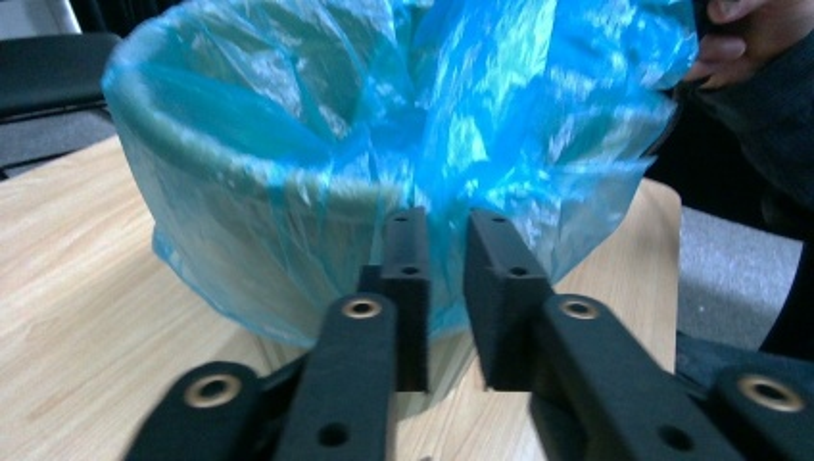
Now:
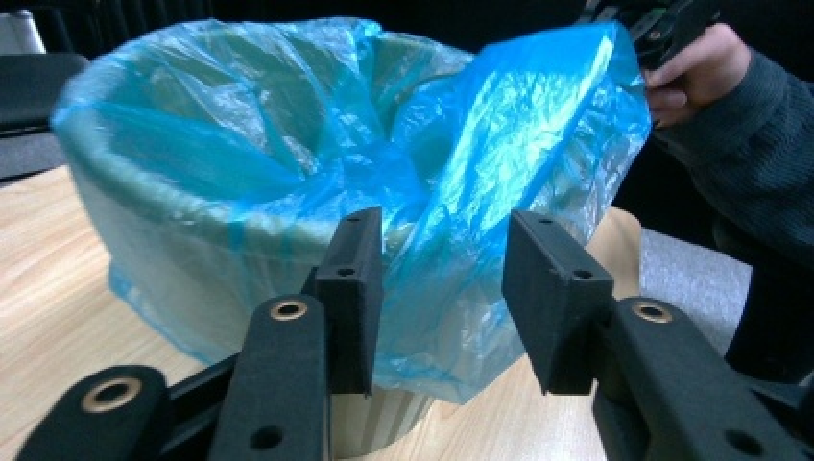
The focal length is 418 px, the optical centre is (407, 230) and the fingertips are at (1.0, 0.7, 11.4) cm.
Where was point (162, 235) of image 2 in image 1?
[206, 194]
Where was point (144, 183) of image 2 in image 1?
[189, 142]
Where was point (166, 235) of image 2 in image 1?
[209, 193]
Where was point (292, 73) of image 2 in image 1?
[329, 42]
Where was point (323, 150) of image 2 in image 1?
[358, 121]
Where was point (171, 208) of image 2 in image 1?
[214, 167]
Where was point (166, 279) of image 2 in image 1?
[207, 240]
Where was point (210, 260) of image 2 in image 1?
[250, 219]
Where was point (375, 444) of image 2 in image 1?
[409, 410]
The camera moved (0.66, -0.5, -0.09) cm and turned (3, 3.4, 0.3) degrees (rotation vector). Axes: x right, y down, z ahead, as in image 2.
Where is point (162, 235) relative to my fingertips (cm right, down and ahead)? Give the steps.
Match in image 1: (206, 194)
Lens distortion: small, but the shift is too small to rely on once the turn is undone
Depth ≈ 12.3 cm
Right of the camera = (x − centre x) × depth / focal length = (162 − 407) × 12.3 / 418 = -7.2 cm
Down from the camera = (y − centre y) × depth / focal length = (235 − 230) × 12.3 / 418 = 0.1 cm
Offset = (right, down, depth) − fingertips = (-7.2, 0.1, 12.3) − (1.0, 0.7, 11.4) = (-8.2, -0.6, 0.9) cm
Would the fingertips close on that exact spot? no
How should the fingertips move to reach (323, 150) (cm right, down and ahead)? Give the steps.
Match in image 1: (358, 121)
Lens distortion: small
Corrected for the turn = (358, 121) rotated by (-3, -3.4, -0.3) degrees = (333, 144)
Disparity in x = 333 − 323 = 10 px
Pixels from centre = 333 − 407 = -74 px
Depth = (focal length × move right − pixels from centre × move ahead) / disparity = (418 × 0.66 − (-74) × (-0.09)) / 10 = (275.88 − 6.66) / 10 = 269.22 / 10 = 26.9 cm
Right of the camera = (x − centre x) × depth / focal length = (323 − 407) × 26.9 / 418 = -5.4 cm
Down from the camera = (y − centre y) × depth / focal length = (150 − 230) × 26.9 / 418 = -5.1 cm
Offset = (right, down, depth) − fingertips = (-5.4, -5.1, 26.9) − (1.0, 0.7, 11.4) = (-6.4, -5.8, 15.5) cm
Would the fingertips close on that exact spot? no
